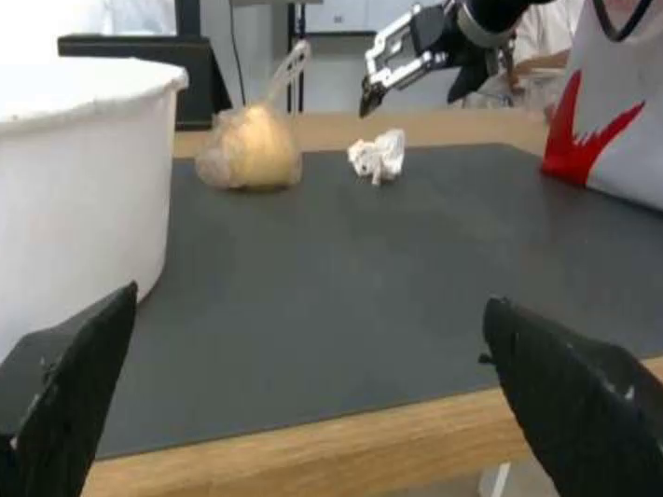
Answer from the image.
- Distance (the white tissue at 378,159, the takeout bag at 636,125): 22 cm
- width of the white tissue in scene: 5 cm
